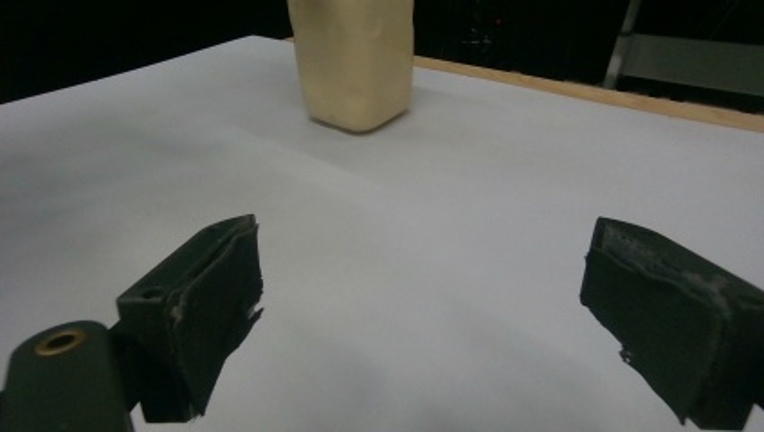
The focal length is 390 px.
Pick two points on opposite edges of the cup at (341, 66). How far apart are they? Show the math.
Physical span ≈ 9.9 cm
Endpoints: (298, 66), (413, 66)
Span in pixels = 413 - 298 = 115 px
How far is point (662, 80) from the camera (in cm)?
139.1
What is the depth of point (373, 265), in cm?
22.0
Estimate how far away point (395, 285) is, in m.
0.209
